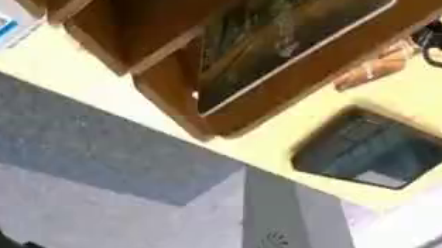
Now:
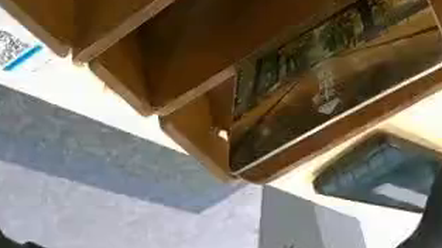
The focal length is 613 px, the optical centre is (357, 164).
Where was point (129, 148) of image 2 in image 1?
[108, 141]
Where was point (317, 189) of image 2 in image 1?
[294, 166]
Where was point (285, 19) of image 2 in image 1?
out of view
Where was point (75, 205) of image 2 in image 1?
[57, 200]
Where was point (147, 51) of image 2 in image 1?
[119, 14]
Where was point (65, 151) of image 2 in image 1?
[45, 146]
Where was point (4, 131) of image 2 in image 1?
out of view
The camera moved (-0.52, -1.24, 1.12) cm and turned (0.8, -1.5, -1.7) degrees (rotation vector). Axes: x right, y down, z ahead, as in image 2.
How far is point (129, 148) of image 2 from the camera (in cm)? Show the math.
Same point in image 1: (108, 141)
Lens distortion: small
Without the rotation = (108, 141) rotated by (-0.8, 1.5, 1.7) degrees = (127, 143)
Shift in y = 143 - 148 = -5 px, too small to triangulate
Estimated depth ≈ 160.3 cm
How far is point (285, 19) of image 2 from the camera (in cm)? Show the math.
Same point in image 1: out of view, so can't triangulate
Estimated depth ≈ 15.7 cm
